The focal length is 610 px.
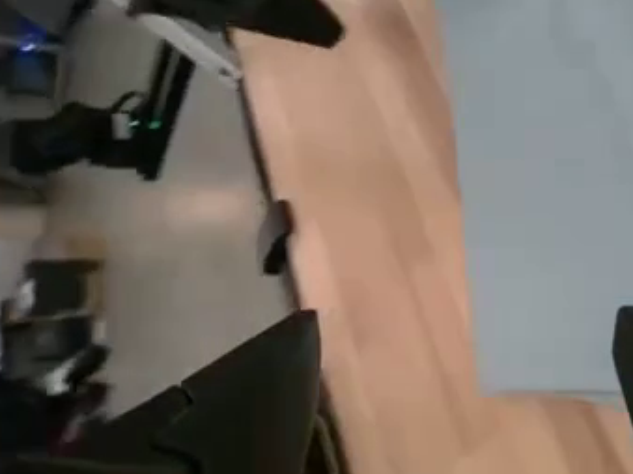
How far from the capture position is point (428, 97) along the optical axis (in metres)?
0.288

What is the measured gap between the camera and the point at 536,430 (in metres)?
0.224

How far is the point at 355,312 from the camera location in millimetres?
348

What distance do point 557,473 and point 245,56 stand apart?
1.340ft

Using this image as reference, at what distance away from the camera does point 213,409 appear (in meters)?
0.070

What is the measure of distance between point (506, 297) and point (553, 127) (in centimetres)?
7.1

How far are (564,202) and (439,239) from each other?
0.249 ft

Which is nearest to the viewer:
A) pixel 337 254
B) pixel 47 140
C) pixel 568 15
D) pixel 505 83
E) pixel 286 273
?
pixel 568 15

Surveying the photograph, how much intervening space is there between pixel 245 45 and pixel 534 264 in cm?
36.2

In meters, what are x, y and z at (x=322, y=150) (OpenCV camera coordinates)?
(0.005, -0.055, 0.387)

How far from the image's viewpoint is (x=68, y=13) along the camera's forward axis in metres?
0.200

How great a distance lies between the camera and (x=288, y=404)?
8.7cm

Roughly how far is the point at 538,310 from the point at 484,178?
6.2 centimetres

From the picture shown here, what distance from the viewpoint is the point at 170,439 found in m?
0.064

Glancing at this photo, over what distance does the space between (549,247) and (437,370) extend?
0.090 meters

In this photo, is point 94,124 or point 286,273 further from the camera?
point 94,124

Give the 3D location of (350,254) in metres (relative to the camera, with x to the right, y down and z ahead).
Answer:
(0.021, 0.010, 0.354)

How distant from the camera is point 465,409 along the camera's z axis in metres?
0.262

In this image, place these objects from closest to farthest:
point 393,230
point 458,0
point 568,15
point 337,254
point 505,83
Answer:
point 568,15 < point 505,83 < point 458,0 < point 393,230 < point 337,254

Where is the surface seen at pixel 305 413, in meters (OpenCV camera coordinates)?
(-0.001, 0.027, 0.095)

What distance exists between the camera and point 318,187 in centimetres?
39.2

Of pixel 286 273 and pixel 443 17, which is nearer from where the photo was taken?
pixel 443 17

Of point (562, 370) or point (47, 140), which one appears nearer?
point (562, 370)
